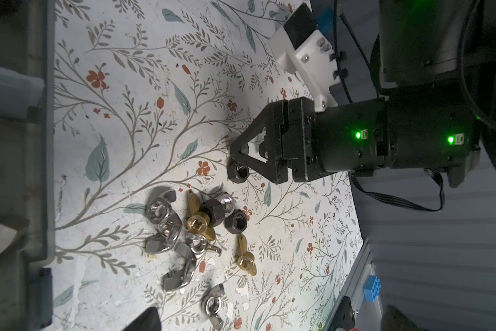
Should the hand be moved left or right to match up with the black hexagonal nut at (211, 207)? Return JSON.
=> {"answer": "left"}
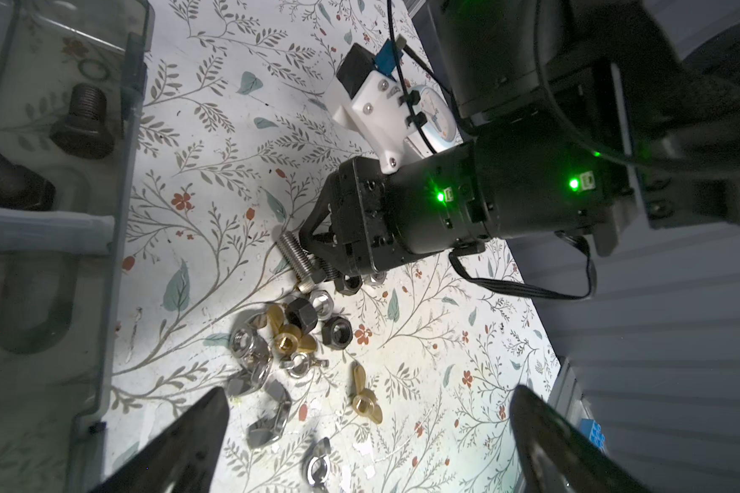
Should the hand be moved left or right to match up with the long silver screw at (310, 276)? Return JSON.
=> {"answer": "left"}
